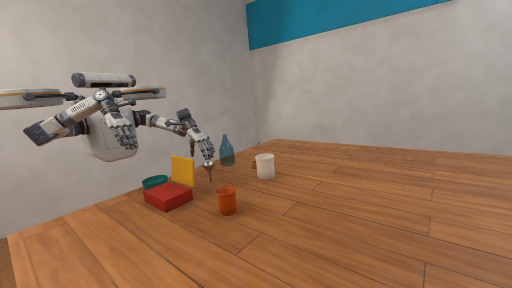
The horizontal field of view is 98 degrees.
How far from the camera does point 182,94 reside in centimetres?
385.4

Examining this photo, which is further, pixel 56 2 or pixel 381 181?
pixel 56 2

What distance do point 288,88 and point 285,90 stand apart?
0.08 m

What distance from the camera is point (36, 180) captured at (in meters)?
2.51

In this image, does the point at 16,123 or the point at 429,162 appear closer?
the point at 429,162

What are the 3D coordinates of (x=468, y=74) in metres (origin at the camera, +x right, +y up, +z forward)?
(2.844, 0.930, 2.965)

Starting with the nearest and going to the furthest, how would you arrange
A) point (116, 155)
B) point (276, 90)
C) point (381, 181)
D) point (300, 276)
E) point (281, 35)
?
point (300, 276), point (381, 181), point (116, 155), point (281, 35), point (276, 90)

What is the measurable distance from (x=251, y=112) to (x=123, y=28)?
2951 mm

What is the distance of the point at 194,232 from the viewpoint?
2.621 feet

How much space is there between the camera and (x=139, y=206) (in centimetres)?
103.8

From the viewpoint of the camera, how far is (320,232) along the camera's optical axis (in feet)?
2.42

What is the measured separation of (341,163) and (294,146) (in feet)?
1.87

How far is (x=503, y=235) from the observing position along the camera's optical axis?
655mm

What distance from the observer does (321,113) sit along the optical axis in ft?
14.33

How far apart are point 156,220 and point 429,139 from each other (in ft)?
12.97

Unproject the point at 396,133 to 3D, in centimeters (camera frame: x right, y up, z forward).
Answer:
(230.9, 17.3, 364.0)

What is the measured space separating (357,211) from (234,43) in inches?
182.14

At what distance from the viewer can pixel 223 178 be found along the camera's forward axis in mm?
1303

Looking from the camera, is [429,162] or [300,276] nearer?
[300,276]

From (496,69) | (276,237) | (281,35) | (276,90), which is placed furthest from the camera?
(276,90)

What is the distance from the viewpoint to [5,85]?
228.2 cm

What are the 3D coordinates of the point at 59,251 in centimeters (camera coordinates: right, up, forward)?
(-67.1, -36.7, 75.6)

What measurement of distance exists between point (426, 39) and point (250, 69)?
326.2cm
